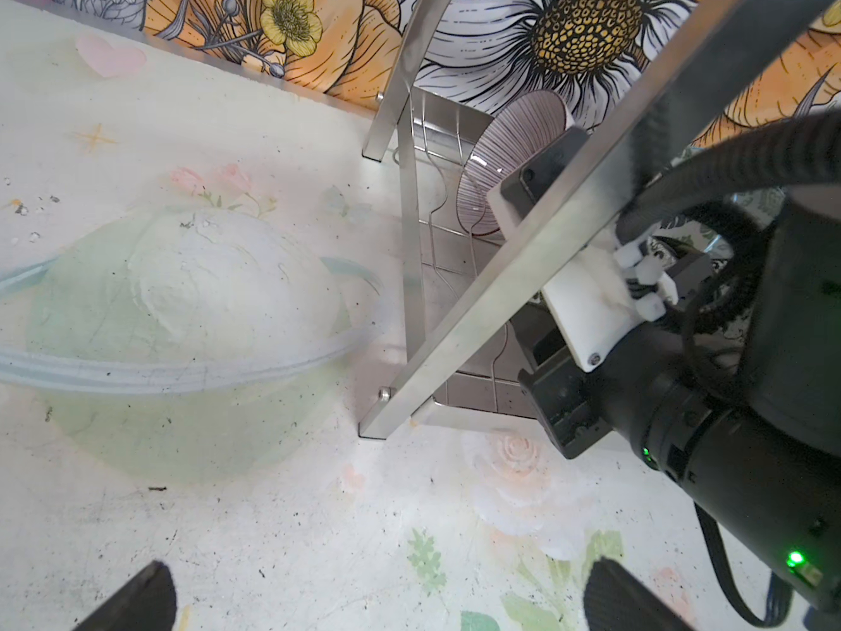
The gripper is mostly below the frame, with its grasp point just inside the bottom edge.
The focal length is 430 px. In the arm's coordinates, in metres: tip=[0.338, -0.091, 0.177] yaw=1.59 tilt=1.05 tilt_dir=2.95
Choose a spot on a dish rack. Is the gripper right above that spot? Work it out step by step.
Dish rack: pixel (717, 66)
Going straight down, the gripper lands at: (274, 613)
Offset right in the picture ≈ 0.062 m
Offset up in the picture ≈ 0.103 m
Picture right, in the arm's axes = (cos(yaw), sin(yaw)) = (cos(1.59), sin(1.59)) = (-0.019, 1.000)
Picture up, in the arm's axes = (-sin(yaw), cos(yaw)) = (-1.000, -0.019)
Move = offset right × picture right + offset up × picture up = 0.062 × (-0.019, 1.000) + 0.103 × (-1.000, -0.019) = (-0.104, 0.060) m
New position = tip + move = (0.338, -0.091) + (-0.104, 0.060) = (0.234, -0.031) m
Distance to move = √((-0.104)² + 0.060²) = 0.120 m
Lined up (within 0.02 m)? 0.120 ≥ 0.02, so no
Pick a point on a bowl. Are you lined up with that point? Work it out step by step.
Bowl: pixel (506, 145)
Going straight down, the gripper lands at: (274, 613)
Offset right in the picture ≈ 0.151 m
Offset up in the picture ≈ 0.331 m
Picture right, in the arm's axes = (cos(yaw), sin(yaw)) = (cos(1.59), sin(1.59)) = (-0.019, 1.000)
Picture up, in the arm's axes = (-sin(yaw), cos(yaw)) = (-1.000, -0.019)
Move = offset right × picture right + offset up × picture up = 0.151 × (-0.019, 1.000) + 0.331 × (-1.000, -0.019) = (-0.334, 0.145) m
New position = tip + move = (0.338, -0.091) + (-0.334, 0.145) = (0.004, 0.054) m
Distance to move = √((-0.334)² + 0.145²) = 0.364 m
Lined up (within 0.02 m)? 0.364 ≥ 0.02, so no
